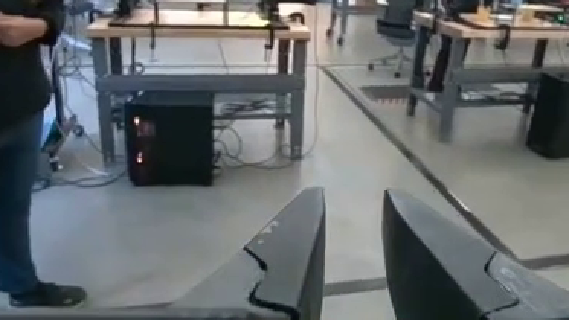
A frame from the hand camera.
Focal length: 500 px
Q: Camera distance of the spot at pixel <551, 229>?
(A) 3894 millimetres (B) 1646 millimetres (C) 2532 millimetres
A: (C) 2532 millimetres
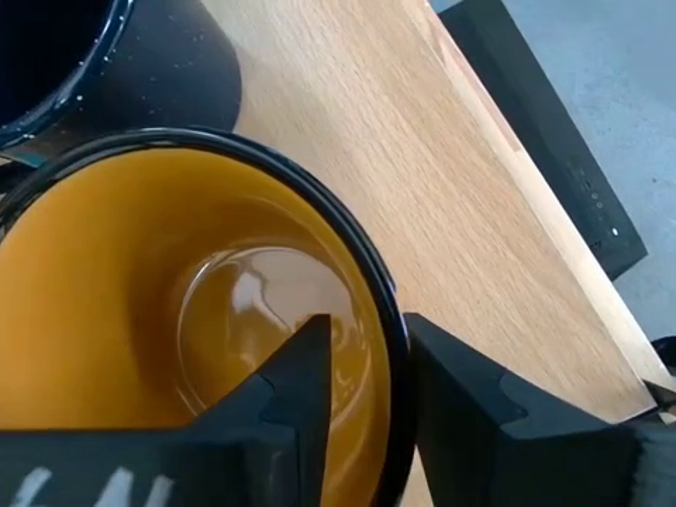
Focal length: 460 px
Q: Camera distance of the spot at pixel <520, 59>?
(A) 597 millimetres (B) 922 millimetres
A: (A) 597 millimetres
